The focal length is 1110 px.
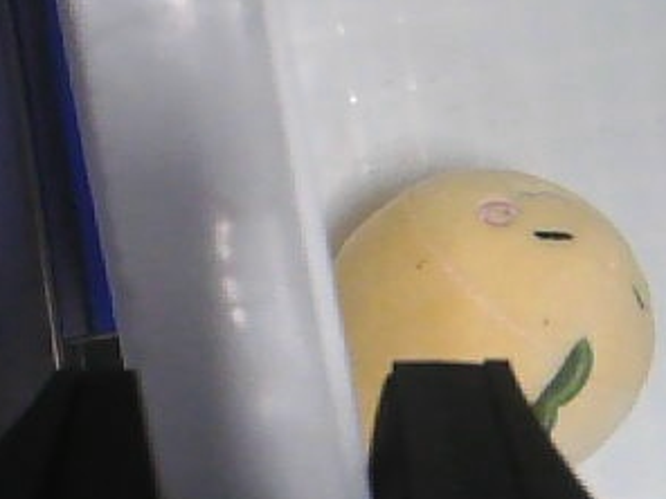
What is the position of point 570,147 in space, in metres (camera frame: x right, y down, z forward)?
(0.068, -0.029, 0.321)

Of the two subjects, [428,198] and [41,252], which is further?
[41,252]

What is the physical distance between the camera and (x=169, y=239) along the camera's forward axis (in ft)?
0.279

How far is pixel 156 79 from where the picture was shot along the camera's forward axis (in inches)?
3.39

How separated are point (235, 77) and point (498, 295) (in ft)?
0.538

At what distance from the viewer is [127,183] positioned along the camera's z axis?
86 millimetres

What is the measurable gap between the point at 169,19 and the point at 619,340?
18.9cm

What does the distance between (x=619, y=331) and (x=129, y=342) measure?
0.615 feet

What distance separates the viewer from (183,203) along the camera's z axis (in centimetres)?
8.5

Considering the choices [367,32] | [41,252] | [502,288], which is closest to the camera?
[502,288]

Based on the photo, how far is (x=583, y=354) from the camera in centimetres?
24.8

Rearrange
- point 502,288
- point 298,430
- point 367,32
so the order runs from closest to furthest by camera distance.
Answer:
point 298,430
point 502,288
point 367,32

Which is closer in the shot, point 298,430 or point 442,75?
point 298,430

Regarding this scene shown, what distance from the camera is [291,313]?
0.086 m

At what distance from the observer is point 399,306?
24.8 centimetres

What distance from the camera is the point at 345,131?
31.2cm

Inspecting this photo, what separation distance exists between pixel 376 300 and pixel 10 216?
174mm

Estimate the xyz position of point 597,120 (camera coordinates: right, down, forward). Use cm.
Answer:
(7.6, -3.7, 32.4)

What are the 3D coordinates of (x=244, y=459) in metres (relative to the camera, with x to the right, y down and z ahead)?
(-0.007, 0.015, 0.083)

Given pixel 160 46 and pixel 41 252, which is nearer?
pixel 160 46

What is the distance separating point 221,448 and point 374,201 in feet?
0.747

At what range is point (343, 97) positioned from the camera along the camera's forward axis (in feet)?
1.020

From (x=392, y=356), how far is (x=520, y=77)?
107mm
